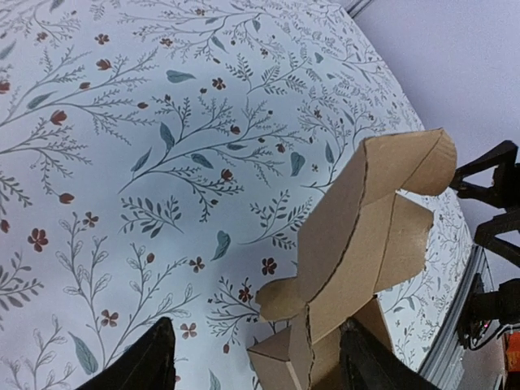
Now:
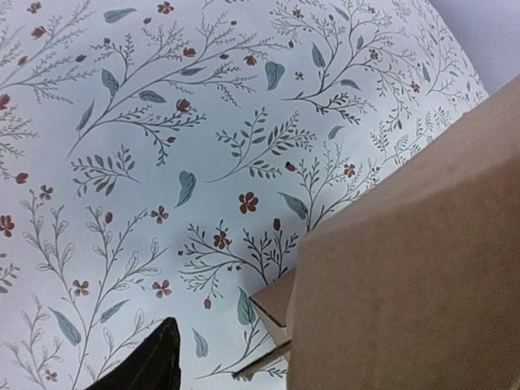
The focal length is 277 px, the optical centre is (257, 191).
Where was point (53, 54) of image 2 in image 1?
[116, 91]
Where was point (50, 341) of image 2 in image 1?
[61, 366]
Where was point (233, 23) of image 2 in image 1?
[270, 112]
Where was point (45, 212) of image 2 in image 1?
[86, 238]
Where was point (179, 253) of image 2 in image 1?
[209, 300]
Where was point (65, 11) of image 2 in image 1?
[131, 55]
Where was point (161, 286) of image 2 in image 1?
[188, 328]
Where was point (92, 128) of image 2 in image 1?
[146, 173]
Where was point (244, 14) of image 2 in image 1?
[279, 106]
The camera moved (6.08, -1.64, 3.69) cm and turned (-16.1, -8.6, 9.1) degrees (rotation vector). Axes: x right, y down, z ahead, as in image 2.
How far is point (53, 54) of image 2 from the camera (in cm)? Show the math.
Match in image 1: (116, 91)
Lens distortion: too large to triangulate
Depth by eye ≈ 17.7 cm
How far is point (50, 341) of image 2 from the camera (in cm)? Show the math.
Match in image 1: (61, 366)
Lens distortion: too large to triangulate
Depth by eye ≈ 15.0 cm
